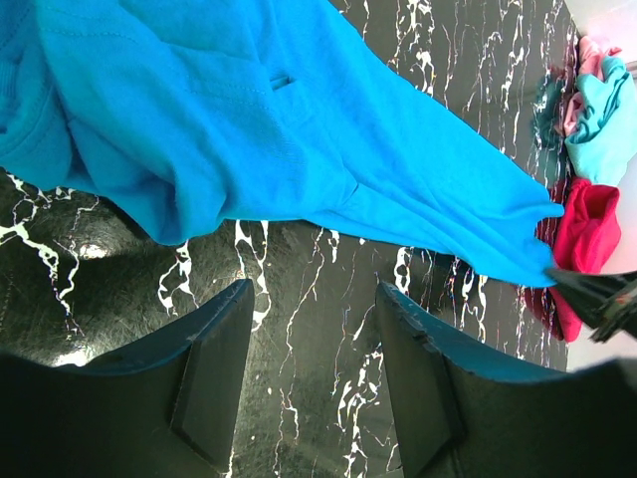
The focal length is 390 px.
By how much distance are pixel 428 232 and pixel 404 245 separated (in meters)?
0.024

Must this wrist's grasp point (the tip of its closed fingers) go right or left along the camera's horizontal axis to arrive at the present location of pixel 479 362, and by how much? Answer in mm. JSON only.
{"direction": "right", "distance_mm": 32}

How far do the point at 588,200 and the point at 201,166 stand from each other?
71.9 cm

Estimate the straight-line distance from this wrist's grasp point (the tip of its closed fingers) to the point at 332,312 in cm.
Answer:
14.8

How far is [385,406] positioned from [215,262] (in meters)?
0.213

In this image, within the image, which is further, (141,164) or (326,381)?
(326,381)

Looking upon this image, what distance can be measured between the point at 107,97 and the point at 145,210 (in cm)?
5.7

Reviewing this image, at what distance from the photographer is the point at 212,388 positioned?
0.095 m

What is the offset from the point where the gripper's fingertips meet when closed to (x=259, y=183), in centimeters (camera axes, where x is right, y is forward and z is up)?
(-2.9, 4.9, 4.9)

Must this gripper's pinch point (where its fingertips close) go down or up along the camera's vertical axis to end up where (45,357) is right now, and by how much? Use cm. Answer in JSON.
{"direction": "down", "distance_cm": 3.1}

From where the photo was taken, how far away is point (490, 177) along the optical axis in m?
0.436

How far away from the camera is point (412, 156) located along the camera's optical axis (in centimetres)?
33.7

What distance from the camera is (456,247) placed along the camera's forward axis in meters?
0.381

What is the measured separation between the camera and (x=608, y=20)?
685 millimetres

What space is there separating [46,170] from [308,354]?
19.2cm

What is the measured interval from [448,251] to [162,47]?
305 mm

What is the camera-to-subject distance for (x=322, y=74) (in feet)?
0.797

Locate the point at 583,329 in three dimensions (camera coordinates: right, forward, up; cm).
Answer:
(50.8, 73.9, -16.6)

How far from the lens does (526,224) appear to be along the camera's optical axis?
1.658ft

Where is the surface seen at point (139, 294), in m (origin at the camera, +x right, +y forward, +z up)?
(-0.092, 0.197, -0.026)

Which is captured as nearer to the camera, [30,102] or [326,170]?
[30,102]

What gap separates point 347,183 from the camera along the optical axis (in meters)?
0.253

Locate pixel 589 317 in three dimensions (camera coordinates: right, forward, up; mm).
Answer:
(335, 477, -93)

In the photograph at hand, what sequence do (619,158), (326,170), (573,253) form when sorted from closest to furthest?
(326,170), (573,253), (619,158)

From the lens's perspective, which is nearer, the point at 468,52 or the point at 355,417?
the point at 355,417

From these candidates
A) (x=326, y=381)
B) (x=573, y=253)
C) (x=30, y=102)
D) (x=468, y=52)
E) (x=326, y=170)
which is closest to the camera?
(x=30, y=102)

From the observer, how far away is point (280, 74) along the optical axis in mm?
223
